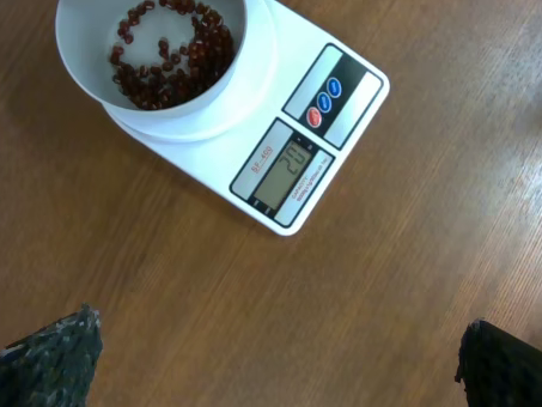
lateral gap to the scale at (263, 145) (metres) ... 0.017 left
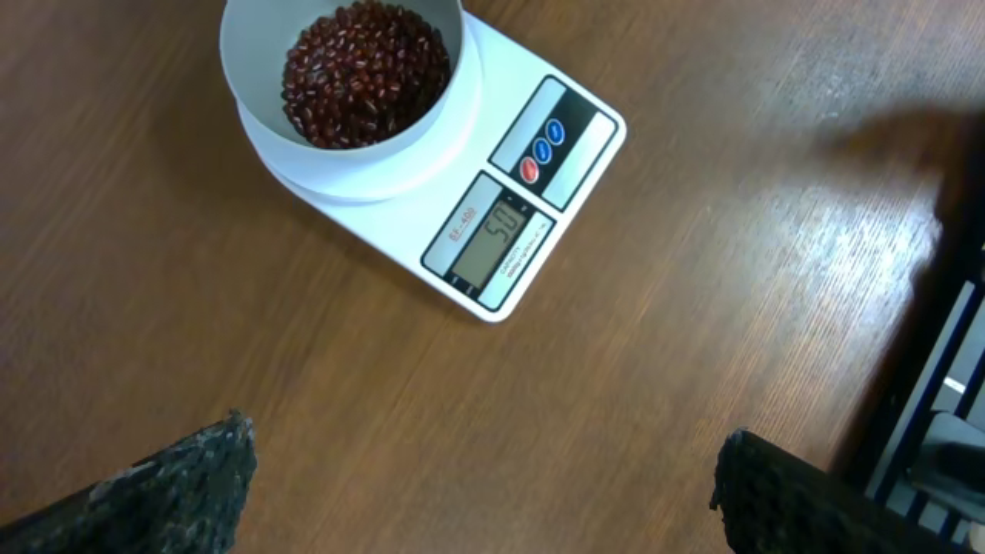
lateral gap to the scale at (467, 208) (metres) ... 0.015 left
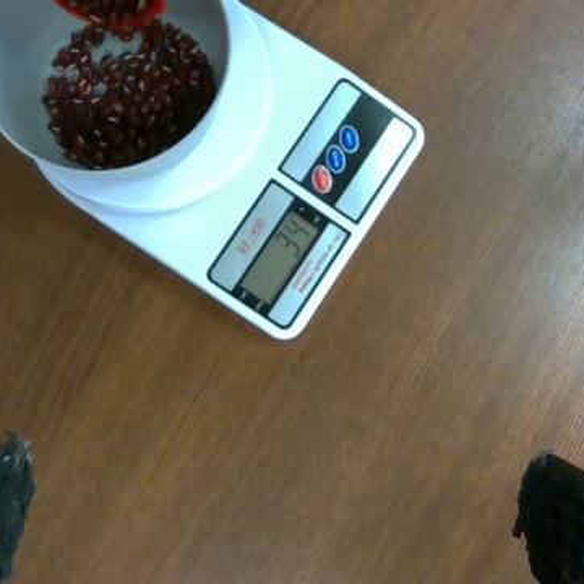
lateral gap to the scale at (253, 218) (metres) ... 0.017 left
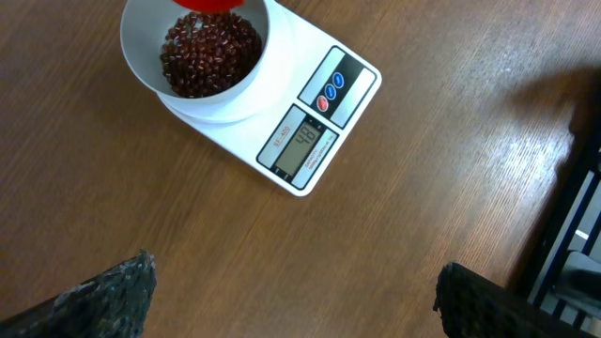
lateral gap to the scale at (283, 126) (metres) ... 0.017 left
